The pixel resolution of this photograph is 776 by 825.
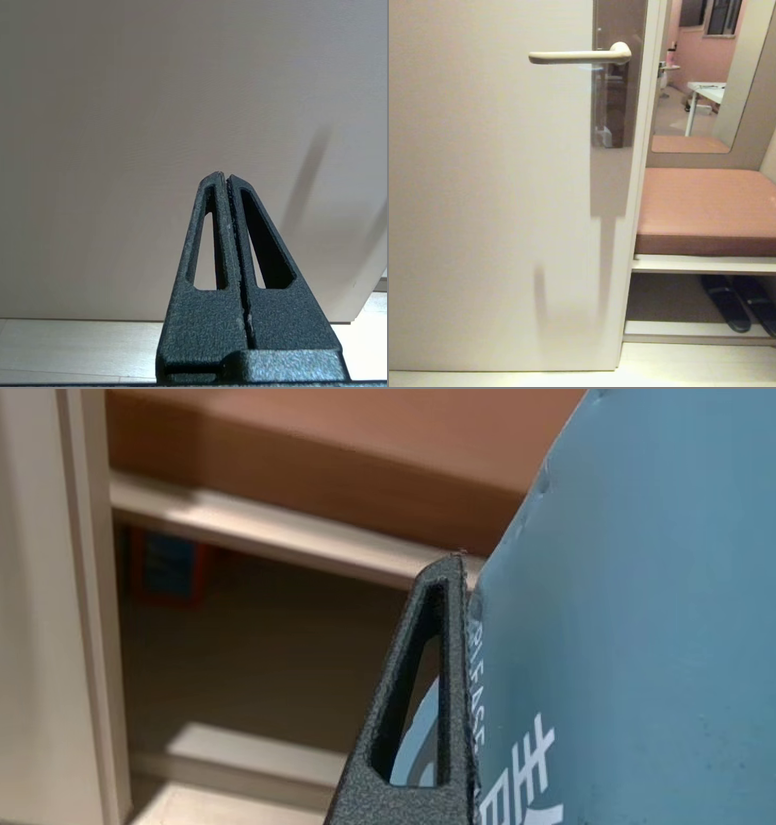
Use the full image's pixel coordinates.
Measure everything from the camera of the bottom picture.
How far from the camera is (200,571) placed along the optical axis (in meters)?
1.018

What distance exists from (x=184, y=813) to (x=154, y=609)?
0.319 m

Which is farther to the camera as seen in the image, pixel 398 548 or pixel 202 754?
pixel 202 754

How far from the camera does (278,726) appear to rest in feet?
3.081

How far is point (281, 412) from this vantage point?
0.661m

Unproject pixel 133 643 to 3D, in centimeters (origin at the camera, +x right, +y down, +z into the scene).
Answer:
(-36.3, 5.1, 99.2)

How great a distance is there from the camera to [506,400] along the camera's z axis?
2.597 feet

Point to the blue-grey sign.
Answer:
(753, 643)

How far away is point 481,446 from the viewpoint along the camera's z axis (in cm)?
69.6

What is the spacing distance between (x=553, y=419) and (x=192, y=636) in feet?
1.947

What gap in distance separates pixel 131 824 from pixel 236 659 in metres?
0.264

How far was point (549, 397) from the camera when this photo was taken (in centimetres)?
83.3

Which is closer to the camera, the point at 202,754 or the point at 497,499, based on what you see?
the point at 497,499

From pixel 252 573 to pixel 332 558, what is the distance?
50.3cm

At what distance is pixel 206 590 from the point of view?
107.4 cm

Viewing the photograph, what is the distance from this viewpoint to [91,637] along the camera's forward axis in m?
0.637

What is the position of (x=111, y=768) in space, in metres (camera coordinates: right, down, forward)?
(-0.300, 0.177, 0.756)
